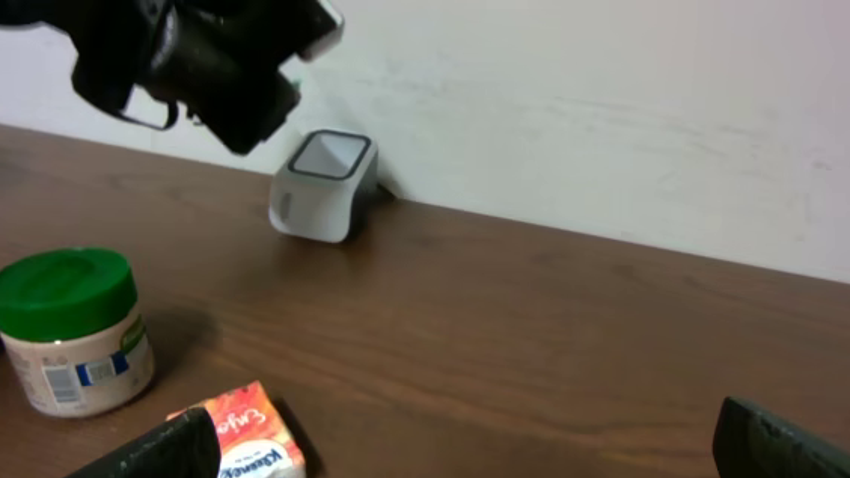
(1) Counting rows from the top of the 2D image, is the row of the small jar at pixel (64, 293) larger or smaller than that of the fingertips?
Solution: smaller
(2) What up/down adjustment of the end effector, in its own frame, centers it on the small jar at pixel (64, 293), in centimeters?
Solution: down 4.7
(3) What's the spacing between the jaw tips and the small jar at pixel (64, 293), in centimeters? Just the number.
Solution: 26.6
